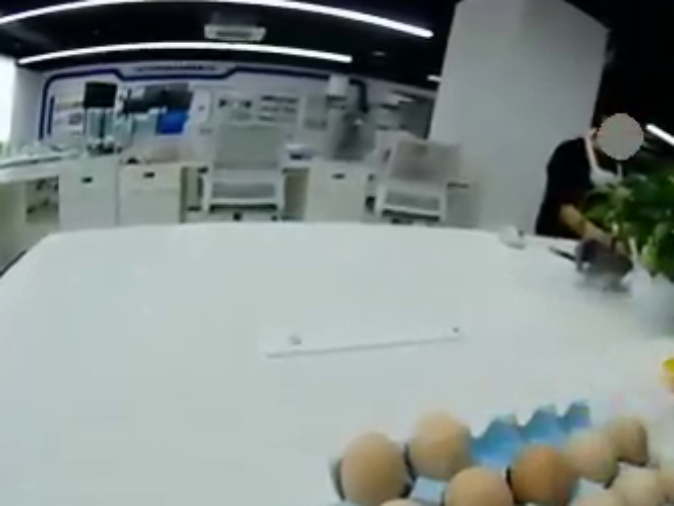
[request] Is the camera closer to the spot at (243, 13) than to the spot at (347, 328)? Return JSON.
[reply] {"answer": false}
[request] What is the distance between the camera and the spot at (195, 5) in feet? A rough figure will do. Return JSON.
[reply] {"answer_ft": 16}
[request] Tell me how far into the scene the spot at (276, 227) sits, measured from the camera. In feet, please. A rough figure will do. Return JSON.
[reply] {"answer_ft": 3}
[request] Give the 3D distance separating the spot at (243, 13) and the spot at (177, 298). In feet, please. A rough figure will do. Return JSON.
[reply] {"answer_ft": 20}
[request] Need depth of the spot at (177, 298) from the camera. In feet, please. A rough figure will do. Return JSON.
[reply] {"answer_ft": 2}
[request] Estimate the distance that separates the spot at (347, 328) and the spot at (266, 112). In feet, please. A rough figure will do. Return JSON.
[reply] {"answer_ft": 24}
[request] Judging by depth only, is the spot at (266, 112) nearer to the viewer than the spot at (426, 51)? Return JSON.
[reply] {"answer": false}
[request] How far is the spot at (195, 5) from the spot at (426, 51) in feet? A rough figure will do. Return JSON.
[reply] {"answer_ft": 11}
